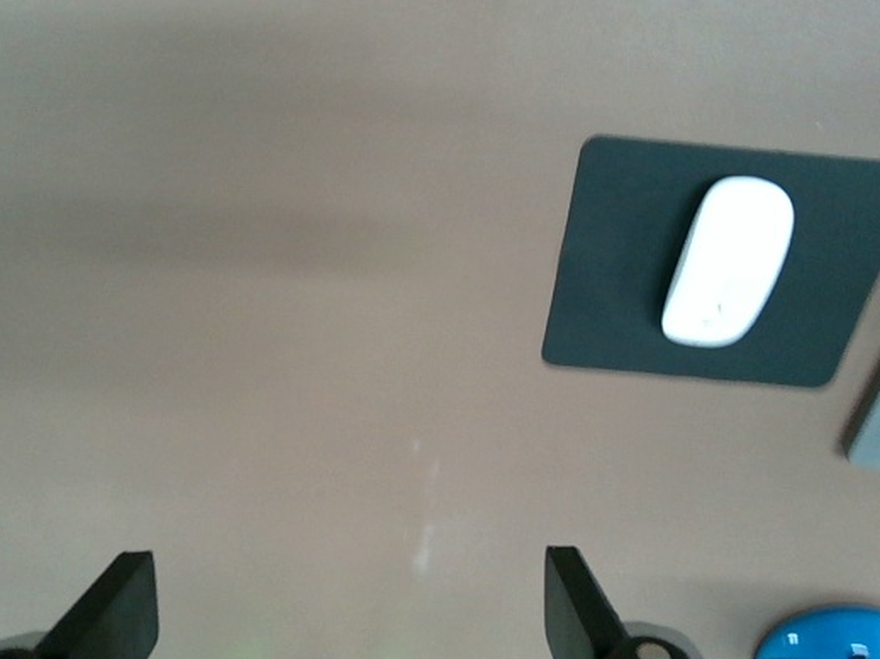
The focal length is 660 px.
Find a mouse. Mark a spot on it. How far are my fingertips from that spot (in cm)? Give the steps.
Where the fingertips would meet: at (354, 560), depth ≈ 16.4 cm
Mouse: at (735, 253), depth ≈ 39.7 cm
Forward = object depth − fingertip depth = 39.7 − 16.4 = 23.3 cm
Right of the fingertips ≈ 21.7 cm
Down from the fingertips ≈ -9.8 cm
Distance = √(forward² + right² + down²) = √(23.3² + 21.7² + (-9.8)²) = 33.3 cm
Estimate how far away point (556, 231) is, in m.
0.42
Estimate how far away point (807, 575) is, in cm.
54.7
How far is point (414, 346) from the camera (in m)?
0.47
